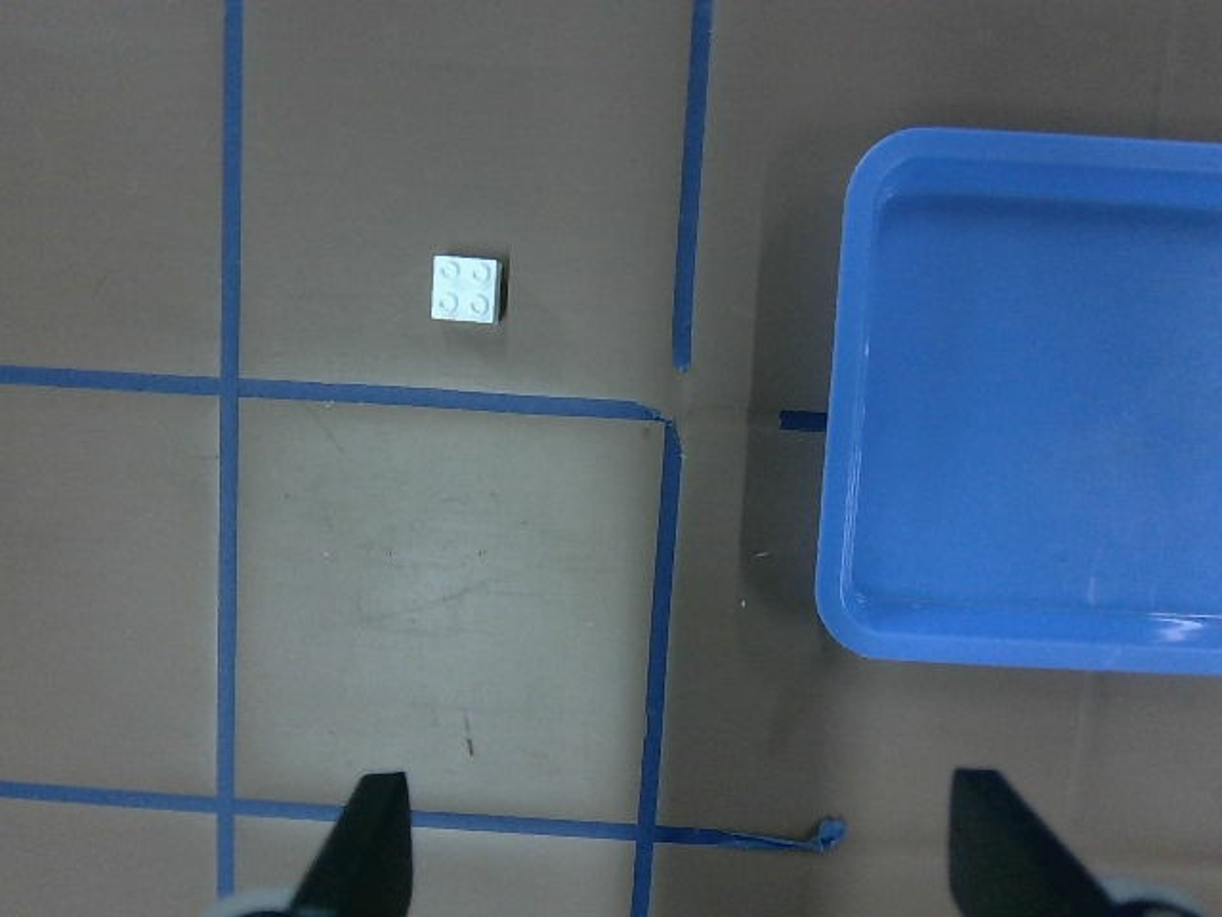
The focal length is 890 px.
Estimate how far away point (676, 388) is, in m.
0.425
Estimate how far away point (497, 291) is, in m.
0.416
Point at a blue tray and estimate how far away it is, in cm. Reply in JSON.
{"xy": [1024, 472], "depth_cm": 42.8}
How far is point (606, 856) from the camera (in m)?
0.468
